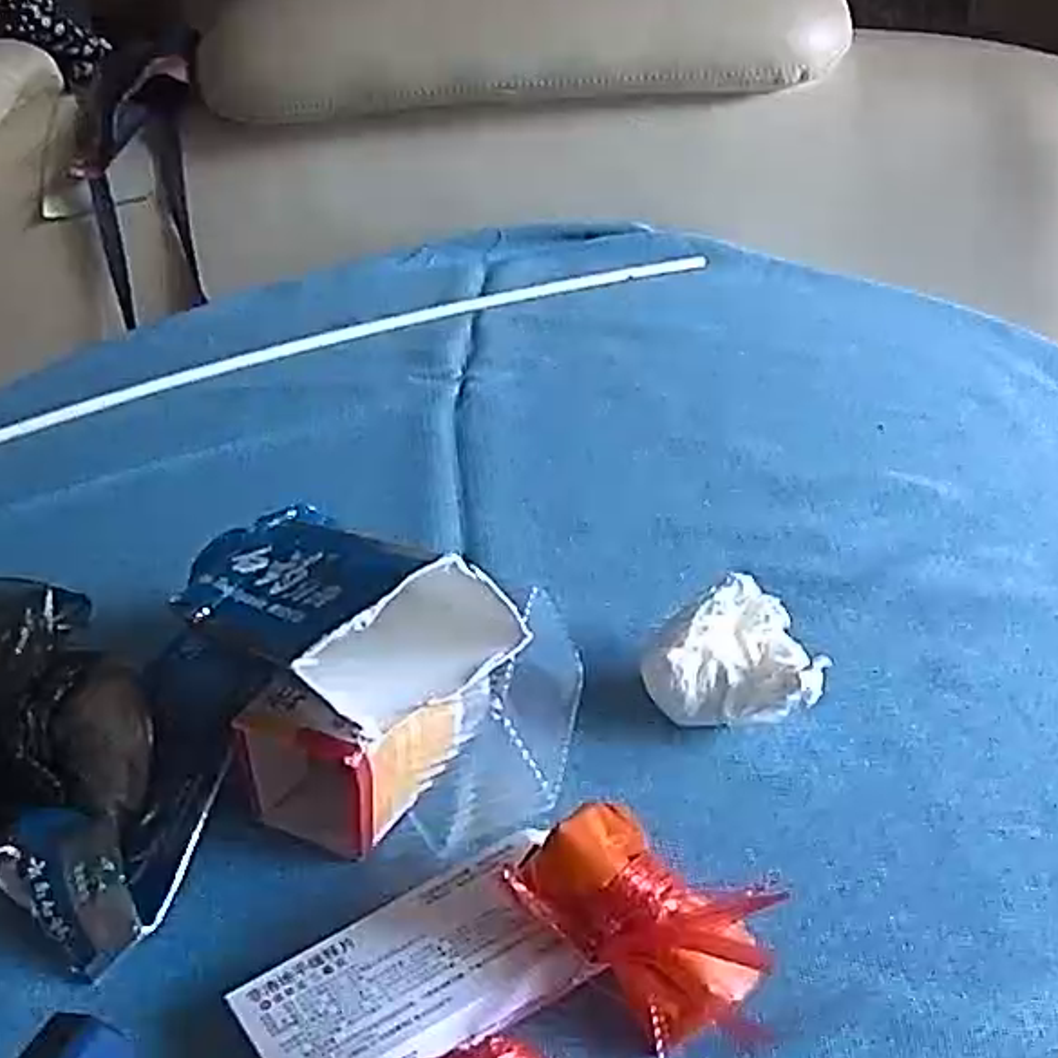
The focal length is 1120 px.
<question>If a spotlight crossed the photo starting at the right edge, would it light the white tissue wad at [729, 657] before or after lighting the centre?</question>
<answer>before</answer>
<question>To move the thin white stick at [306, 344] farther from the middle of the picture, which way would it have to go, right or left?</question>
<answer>left</answer>
